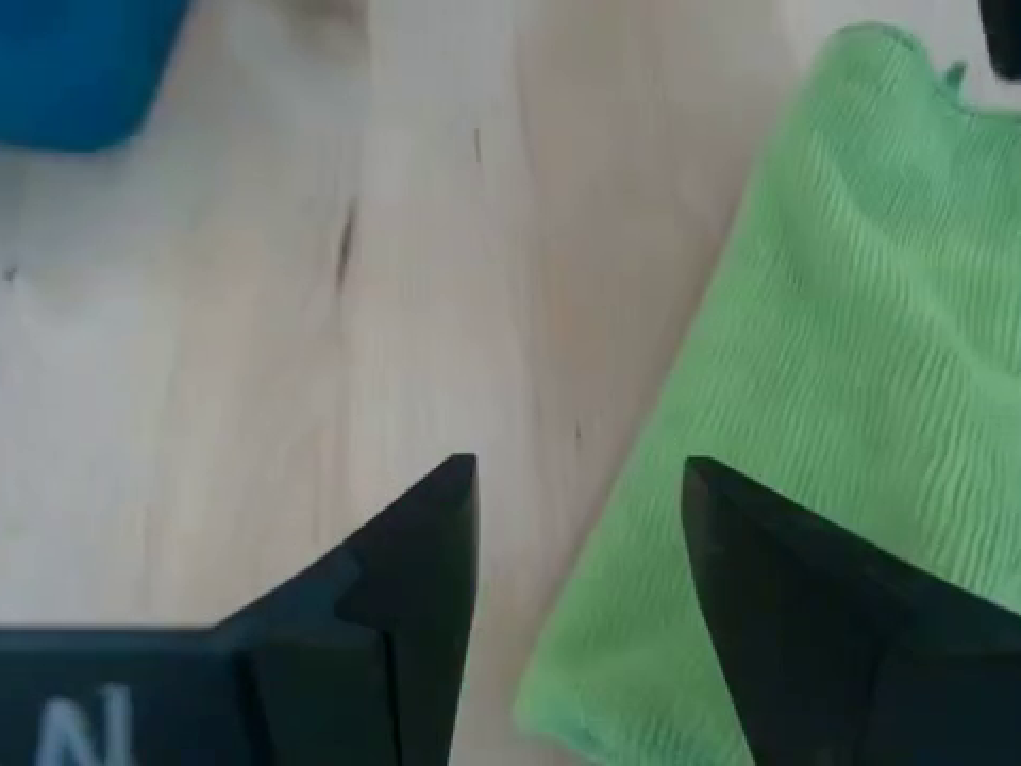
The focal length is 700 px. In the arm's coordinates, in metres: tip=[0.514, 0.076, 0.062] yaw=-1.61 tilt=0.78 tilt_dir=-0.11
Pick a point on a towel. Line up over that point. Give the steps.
Towel: at (888, 384)
Where the gripper would land: (529, 568)
Offset right in the picture ≈ 0.080 m
Offset up in the picture ≈ 0.036 m
Picture right, in the arm's axes = (cos(yaw), sin(yaw)) = (cos(-1.61), sin(-1.61)) = (-0.039, -0.999)
Picture up, in the arm's axes = (-sin(yaw), cos(yaw)) = (0.999, -0.039)
Move = offset right × picture right + offset up × picture up = 0.080 × (-0.039, -0.999) + 0.036 × (0.999, -0.039) = (0.033, -0.081) m
Target = tip + move = (0.514, 0.076) + (0.033, -0.081) = (0.547, -0.005) m
Distance to move = √(0.033² + (-0.081)²) = 0.087 m
Lined up before moving (within 0.02 m)? 0.087 ≥ 0.02, so no
